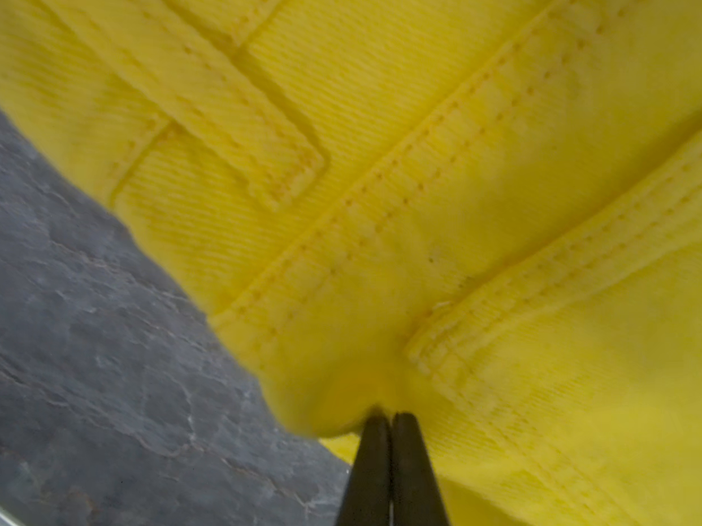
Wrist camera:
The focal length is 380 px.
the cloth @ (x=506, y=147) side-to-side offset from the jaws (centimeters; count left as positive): -2.8
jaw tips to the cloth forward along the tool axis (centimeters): 2.0
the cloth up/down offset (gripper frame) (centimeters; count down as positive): -6.4
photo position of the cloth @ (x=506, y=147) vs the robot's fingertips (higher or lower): higher
